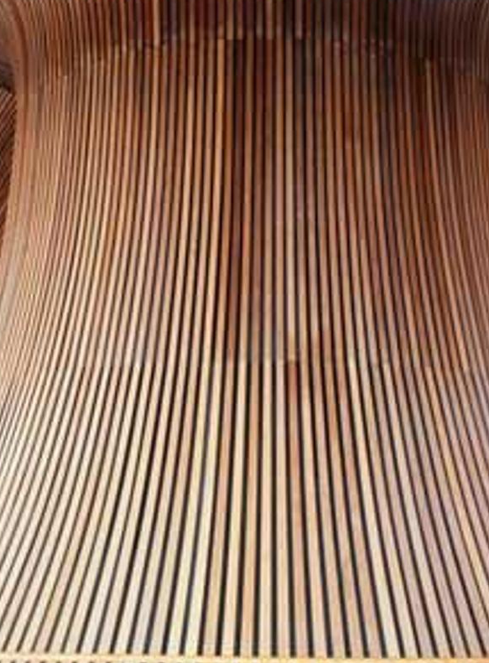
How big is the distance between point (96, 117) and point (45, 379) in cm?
142

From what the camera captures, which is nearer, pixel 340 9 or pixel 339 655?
pixel 339 655

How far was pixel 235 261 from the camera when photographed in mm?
6983

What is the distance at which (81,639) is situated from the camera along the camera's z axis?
6175mm

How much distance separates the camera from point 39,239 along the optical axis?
763 centimetres

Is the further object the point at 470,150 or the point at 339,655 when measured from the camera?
the point at 470,150

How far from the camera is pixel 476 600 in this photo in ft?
20.8

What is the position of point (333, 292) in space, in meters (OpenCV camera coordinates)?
(0.43, -0.19, 6.92)

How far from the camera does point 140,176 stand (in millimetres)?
7232

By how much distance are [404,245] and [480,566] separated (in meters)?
1.66

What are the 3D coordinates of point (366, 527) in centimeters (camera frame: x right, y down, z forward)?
(55, 88, 645)

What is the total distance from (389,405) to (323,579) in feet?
3.14

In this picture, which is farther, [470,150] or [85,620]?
[470,150]

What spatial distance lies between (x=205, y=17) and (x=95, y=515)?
2574 millimetres

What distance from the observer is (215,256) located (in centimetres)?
701

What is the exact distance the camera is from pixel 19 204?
8.10 meters

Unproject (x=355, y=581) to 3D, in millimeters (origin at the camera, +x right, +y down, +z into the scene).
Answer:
(485, 1095, 6283)

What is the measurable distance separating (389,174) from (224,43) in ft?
3.51

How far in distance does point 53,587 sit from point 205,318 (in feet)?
4.84

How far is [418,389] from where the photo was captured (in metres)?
6.86

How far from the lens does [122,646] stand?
6124 millimetres
